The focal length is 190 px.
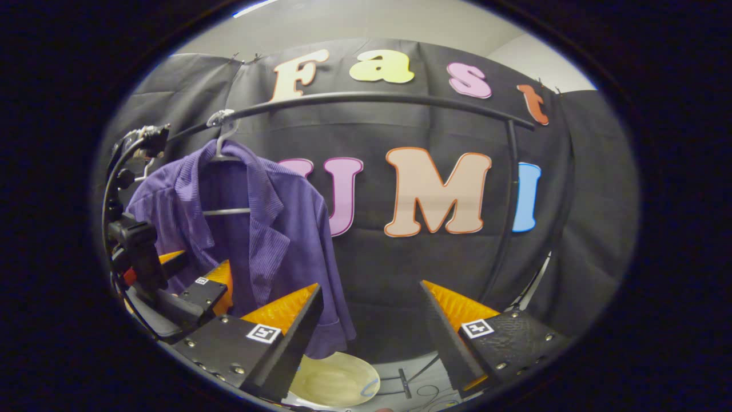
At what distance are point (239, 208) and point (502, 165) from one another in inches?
30.11

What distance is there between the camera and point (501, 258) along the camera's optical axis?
0.790 ft

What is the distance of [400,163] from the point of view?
20.82 inches

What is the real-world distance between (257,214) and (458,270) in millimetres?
677

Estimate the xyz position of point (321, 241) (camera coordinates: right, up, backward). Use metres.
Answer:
(-0.090, -0.068, -0.348)

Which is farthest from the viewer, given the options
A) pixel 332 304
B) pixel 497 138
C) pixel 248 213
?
pixel 497 138

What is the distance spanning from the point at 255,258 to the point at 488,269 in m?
0.779

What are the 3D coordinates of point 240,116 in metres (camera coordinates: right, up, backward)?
(-0.200, 0.168, -0.200)

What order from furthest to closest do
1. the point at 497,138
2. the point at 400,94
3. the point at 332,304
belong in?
the point at 497,138 > the point at 332,304 > the point at 400,94

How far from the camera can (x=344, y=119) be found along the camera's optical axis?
0.536 m

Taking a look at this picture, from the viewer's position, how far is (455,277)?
1.992 feet

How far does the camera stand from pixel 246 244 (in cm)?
25.2

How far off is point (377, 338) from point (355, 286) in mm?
404

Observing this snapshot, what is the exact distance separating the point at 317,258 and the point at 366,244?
0.984 feet

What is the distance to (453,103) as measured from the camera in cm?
20.3

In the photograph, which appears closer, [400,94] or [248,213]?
[400,94]

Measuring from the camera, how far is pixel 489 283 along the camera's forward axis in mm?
258

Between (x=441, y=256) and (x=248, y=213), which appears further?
(x=441, y=256)

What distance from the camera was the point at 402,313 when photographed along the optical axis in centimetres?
65.5

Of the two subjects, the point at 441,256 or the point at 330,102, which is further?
the point at 441,256

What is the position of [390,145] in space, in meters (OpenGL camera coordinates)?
(0.074, 0.231, -0.534)

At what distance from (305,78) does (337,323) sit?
0.935 metres

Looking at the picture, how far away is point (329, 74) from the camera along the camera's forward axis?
512 millimetres
